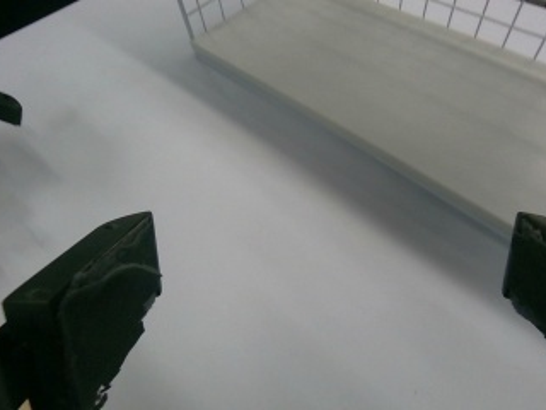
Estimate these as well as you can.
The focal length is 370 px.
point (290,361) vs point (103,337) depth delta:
13.1cm
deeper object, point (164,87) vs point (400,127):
point (164,87)
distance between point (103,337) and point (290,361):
15.1cm
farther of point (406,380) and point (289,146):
point (289,146)
